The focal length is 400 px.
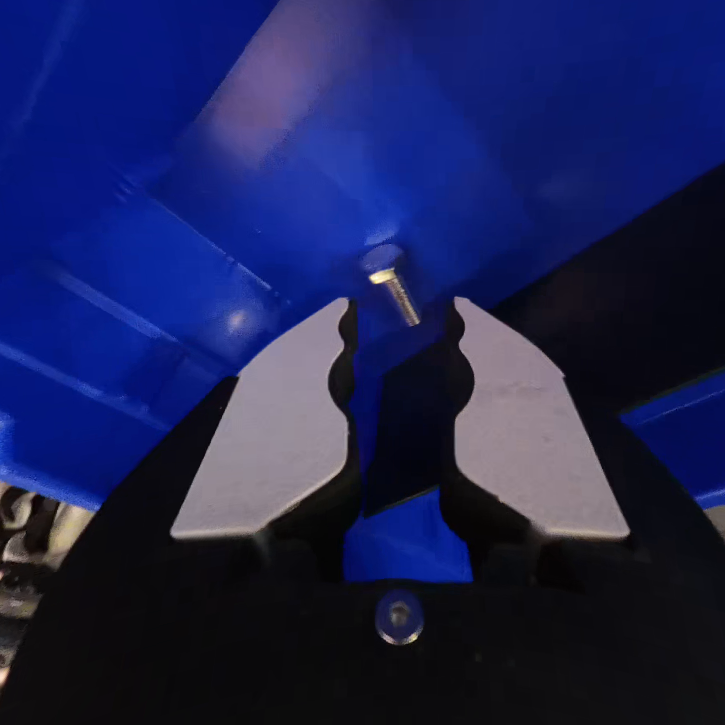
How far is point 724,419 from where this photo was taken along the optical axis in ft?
0.644

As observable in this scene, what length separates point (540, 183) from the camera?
0.129m

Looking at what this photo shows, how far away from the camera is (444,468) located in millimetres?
75

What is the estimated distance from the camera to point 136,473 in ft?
0.252

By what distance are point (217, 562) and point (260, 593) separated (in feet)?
0.037

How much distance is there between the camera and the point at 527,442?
75mm

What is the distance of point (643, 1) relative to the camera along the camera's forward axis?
9.2 cm

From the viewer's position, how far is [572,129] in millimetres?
116

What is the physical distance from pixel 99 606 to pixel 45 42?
0.266 ft

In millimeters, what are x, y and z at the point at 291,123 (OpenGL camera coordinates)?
(-21, 76, -125)

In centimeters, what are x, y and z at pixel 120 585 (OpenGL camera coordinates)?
(-3.2, -3.0, -6.2)

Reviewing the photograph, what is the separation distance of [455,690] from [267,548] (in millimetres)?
33

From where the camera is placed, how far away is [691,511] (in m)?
0.061

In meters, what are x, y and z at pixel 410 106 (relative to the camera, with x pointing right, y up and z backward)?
(0.016, 0.079, -0.117)

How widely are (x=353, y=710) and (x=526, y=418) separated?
0.179 ft

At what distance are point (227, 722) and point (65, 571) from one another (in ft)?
0.113

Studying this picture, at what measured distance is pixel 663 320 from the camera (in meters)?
0.108
